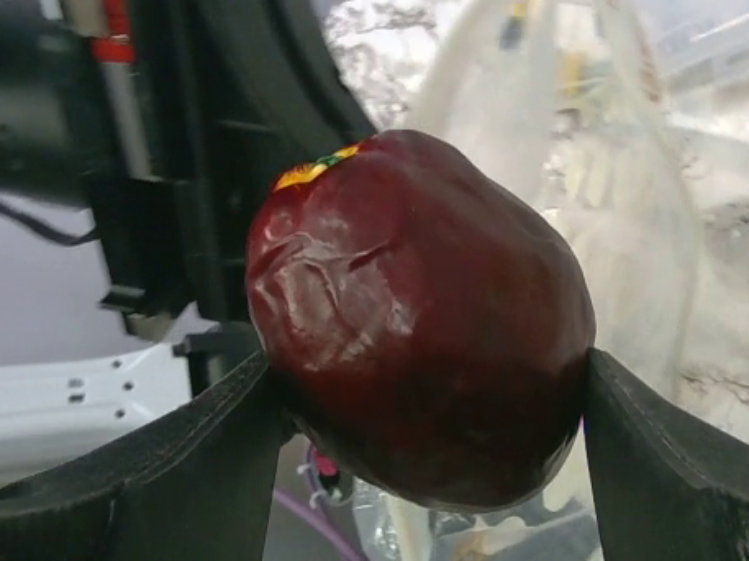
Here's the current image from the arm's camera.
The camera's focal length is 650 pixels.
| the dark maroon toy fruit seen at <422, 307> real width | 0.063 m |
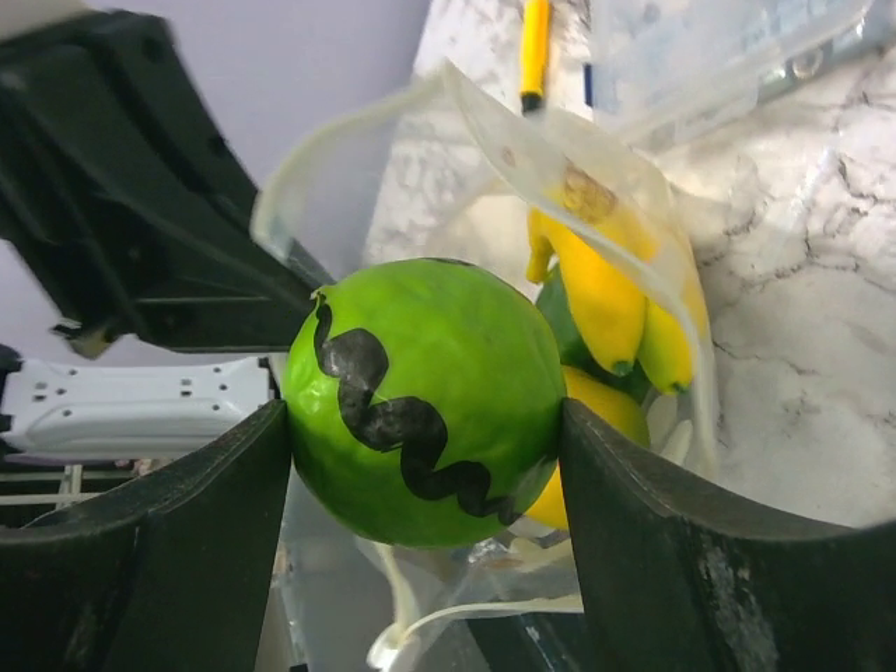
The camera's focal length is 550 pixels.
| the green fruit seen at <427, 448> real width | 0.068 m |
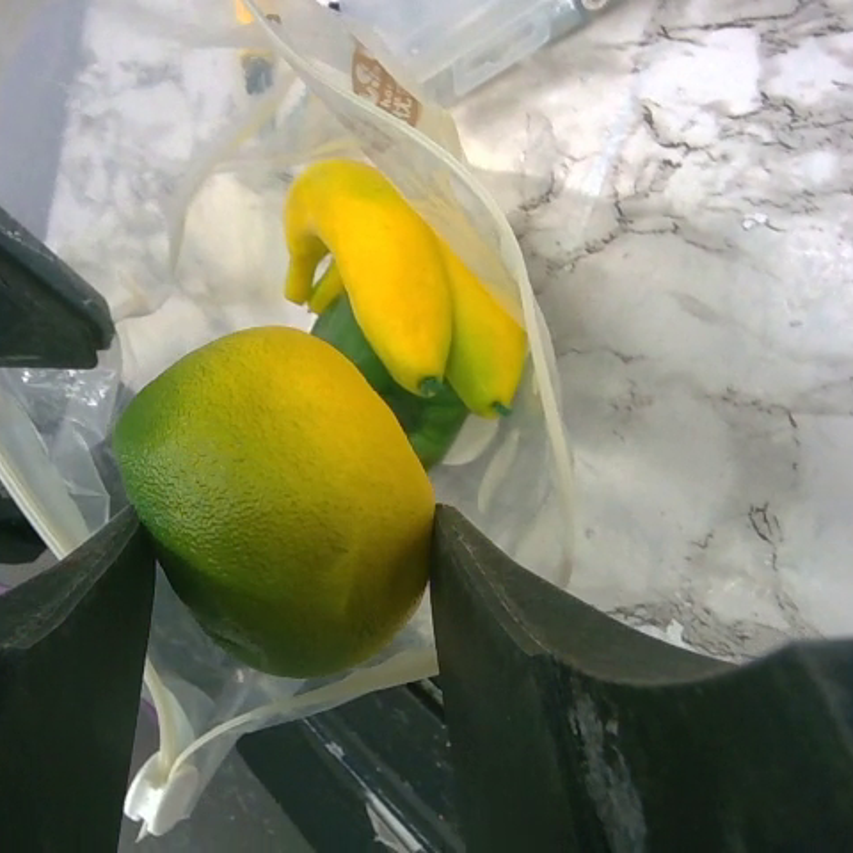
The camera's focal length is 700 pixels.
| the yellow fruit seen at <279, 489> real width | 0.053 m |
